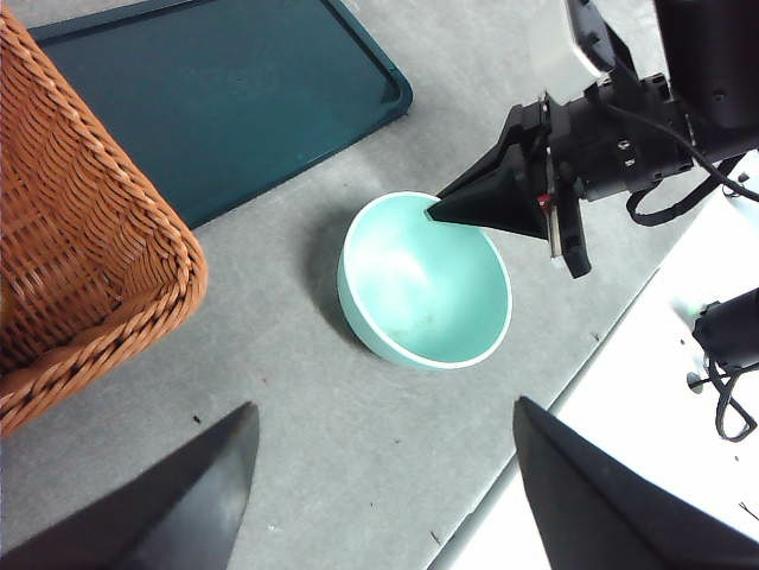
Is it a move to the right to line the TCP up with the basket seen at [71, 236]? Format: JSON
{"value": false}

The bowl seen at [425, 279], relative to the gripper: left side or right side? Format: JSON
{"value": "right"}

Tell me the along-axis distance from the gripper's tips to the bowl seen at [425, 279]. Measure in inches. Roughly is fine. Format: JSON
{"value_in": 10}

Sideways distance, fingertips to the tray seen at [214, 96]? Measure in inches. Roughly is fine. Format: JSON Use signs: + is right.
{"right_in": -5}

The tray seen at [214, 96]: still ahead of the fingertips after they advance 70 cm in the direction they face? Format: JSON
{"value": false}

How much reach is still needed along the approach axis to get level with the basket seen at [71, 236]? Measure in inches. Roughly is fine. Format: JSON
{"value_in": 7}

